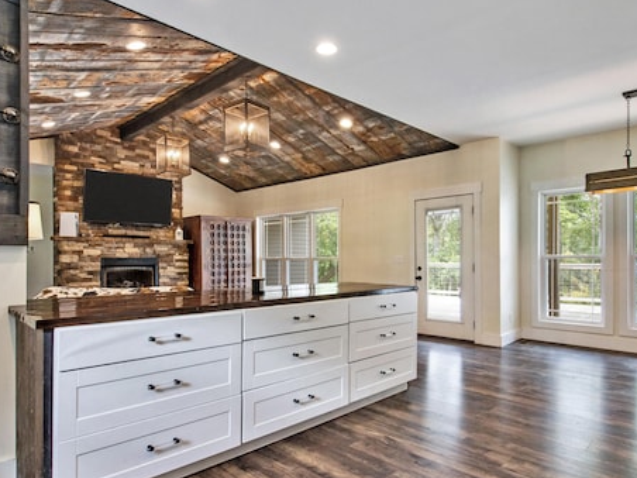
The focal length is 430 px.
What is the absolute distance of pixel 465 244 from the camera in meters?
5.88

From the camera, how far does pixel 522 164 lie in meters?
5.99

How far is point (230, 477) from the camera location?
216 cm

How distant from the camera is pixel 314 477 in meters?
2.16

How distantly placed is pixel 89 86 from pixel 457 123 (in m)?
4.03

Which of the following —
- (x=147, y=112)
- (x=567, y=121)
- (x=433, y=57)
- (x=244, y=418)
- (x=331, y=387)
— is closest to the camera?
(x=244, y=418)

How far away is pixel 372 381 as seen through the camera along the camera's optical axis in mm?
3225

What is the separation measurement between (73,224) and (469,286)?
5.93 metres

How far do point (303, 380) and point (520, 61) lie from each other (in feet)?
9.78

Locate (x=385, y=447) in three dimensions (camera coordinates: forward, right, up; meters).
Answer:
(2.51, 0.40, -1.24)

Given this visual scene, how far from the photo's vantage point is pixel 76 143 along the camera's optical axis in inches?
274

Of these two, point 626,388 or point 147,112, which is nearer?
point 626,388

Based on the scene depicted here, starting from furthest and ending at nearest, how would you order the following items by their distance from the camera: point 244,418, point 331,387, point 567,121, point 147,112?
point 147,112, point 567,121, point 331,387, point 244,418

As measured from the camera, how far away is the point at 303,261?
27.3ft

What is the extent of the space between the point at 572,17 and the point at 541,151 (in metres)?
3.24

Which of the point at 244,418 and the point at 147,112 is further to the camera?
the point at 147,112

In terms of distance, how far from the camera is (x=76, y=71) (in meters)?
4.06

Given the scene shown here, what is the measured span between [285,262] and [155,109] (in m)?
3.69

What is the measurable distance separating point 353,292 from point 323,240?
4.82m

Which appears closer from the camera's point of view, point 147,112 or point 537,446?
point 537,446

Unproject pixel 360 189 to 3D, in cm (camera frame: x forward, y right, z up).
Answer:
(720, 69, 80)

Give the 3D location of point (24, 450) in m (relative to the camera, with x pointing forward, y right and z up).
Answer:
(1.94, -1.35, -0.97)

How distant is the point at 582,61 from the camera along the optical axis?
11.5ft
